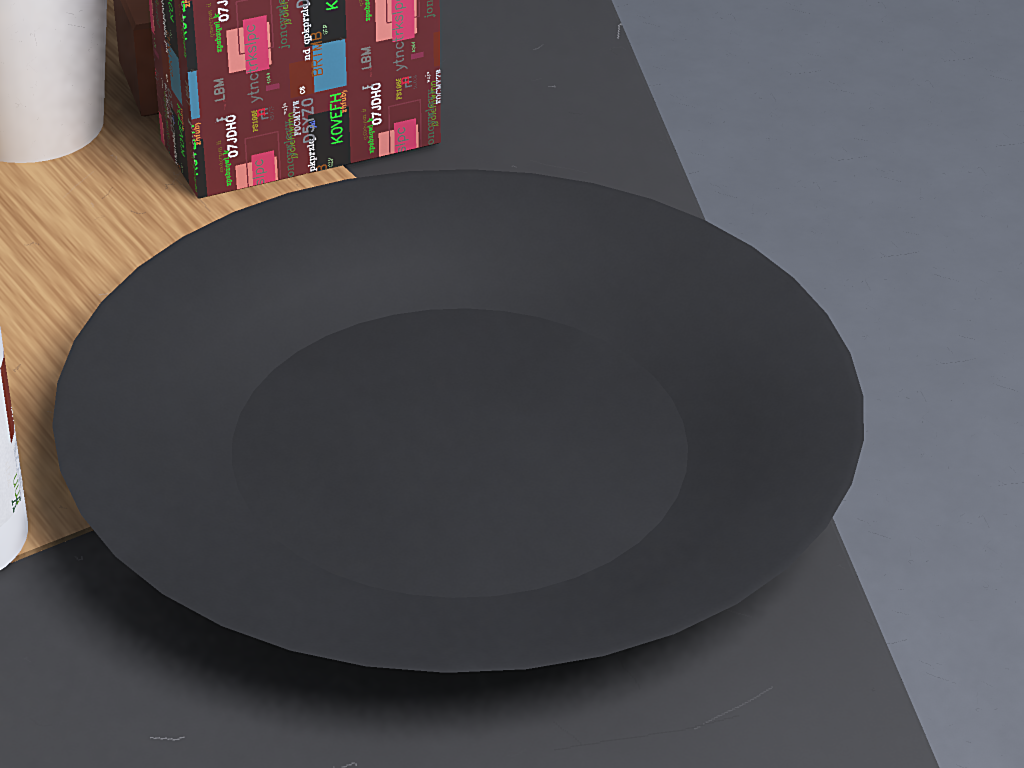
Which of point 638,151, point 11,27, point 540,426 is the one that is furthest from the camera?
point 638,151

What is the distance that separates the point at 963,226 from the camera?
8.137 ft

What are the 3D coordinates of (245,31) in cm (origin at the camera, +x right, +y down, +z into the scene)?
(-9.0, -11.9, 84.3)

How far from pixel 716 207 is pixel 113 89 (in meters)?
1.610

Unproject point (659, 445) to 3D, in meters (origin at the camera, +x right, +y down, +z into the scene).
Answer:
(0.045, 0.019, 0.763)

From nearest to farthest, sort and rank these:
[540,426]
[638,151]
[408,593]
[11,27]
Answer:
[408,593]
[540,426]
[11,27]
[638,151]

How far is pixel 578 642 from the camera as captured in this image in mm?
669

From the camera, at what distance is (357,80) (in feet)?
2.866

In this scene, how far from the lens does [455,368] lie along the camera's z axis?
79.3cm

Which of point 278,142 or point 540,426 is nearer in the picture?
point 540,426

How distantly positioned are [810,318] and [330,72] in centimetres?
19.9

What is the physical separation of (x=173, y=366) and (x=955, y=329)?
1651 millimetres

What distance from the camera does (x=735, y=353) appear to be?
786 mm

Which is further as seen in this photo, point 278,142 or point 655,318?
point 278,142

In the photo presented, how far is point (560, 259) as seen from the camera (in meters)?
0.827

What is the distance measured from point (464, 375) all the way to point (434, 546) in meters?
0.082

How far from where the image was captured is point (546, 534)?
2.396ft

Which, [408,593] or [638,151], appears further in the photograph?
[638,151]

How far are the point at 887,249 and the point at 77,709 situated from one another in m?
1.846

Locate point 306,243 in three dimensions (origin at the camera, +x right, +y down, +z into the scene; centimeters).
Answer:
(-6.8, -4.6, 82.4)

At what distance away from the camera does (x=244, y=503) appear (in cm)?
73.9

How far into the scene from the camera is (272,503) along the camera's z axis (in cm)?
74.0

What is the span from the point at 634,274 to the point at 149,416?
0.169 m
